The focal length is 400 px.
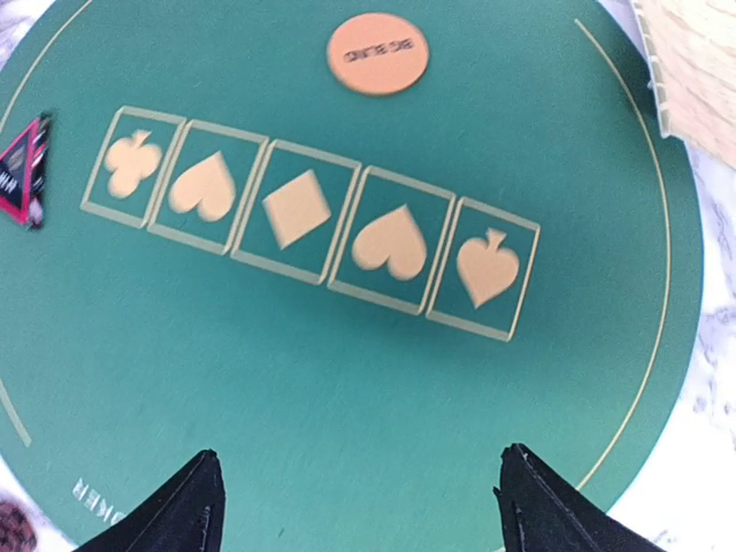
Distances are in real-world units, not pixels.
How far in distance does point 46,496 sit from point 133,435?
0.093 meters

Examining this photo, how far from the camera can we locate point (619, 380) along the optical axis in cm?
17.6

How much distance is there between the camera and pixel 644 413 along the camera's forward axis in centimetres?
17.6

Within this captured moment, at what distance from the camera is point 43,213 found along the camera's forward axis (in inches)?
6.63

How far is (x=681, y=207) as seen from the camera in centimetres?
18.3

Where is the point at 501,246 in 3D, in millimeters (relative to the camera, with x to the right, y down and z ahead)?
(67, -12, 176)

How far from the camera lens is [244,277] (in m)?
0.171

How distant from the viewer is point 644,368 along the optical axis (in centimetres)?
17.7

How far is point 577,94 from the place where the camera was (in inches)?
7.18

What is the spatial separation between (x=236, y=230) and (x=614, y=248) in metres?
0.190

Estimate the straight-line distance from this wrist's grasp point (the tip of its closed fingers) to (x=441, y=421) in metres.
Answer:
0.088

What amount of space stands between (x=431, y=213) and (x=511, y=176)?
4.5cm

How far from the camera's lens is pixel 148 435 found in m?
0.166

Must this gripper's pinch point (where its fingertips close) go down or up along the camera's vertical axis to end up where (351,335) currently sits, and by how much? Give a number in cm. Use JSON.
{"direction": "up", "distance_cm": 2.4}

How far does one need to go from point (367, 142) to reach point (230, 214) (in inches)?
2.79

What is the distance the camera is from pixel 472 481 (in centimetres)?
17.1

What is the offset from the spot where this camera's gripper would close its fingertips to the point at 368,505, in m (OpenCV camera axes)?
(0.004, 0.060, 0.075)

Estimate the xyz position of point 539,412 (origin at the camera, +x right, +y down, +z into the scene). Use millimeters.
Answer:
(89, 69, 174)

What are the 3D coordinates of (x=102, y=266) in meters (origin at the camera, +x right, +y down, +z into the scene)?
(-0.127, -0.003, 0.169)

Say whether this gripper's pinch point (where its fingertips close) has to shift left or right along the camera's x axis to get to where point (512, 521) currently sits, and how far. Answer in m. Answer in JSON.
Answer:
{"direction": "right", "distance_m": 0.038}

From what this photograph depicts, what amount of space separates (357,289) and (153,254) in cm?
9.7

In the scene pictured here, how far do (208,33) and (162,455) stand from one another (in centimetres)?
22.0
